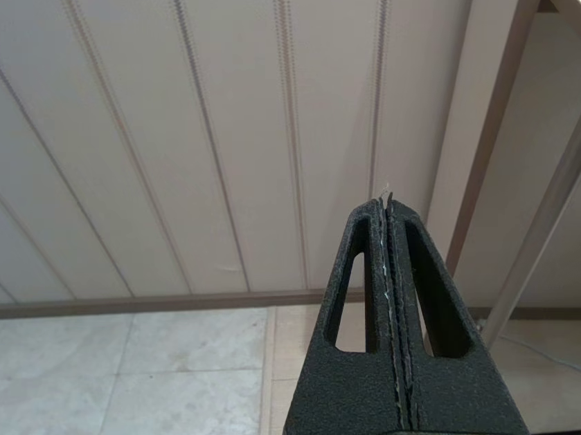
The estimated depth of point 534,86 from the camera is 580 millimeters.
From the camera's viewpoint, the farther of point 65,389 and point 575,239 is point 65,389.
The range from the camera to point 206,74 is 627 millimeters.
